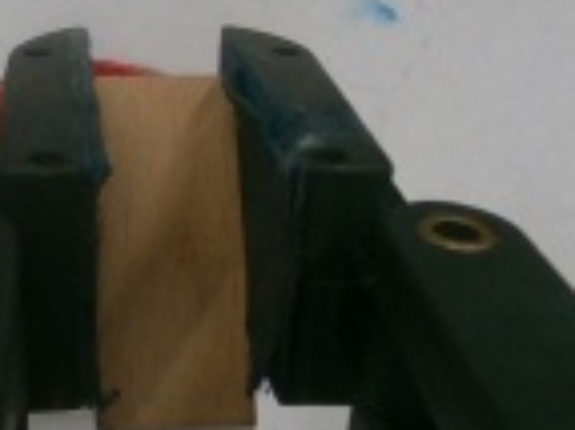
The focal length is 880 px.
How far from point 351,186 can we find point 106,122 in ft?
0.104

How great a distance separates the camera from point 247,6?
224 millimetres

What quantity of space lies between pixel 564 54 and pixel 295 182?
0.162 metres

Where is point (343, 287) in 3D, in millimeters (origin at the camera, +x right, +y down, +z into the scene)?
(5, 7, 89)

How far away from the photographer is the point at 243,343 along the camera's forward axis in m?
0.096

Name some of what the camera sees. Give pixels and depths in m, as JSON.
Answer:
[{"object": "wooden block", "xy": [170, 263], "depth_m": 0.097}]

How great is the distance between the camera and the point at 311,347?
0.090m

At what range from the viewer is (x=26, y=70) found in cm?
9.7

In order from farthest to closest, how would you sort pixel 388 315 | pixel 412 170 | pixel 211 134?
pixel 412 170, pixel 211 134, pixel 388 315

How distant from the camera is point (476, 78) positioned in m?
0.223

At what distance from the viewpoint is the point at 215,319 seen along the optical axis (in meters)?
0.096

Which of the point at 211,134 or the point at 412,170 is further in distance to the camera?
the point at 412,170

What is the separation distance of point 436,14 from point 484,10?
0.040ft

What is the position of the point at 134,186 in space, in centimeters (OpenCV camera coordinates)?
(-1.7, -0.3, 9.8)

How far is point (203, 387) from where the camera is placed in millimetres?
94

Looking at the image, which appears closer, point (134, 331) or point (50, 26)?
point (134, 331)

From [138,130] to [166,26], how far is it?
126 mm

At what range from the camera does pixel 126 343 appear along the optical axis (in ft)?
0.307
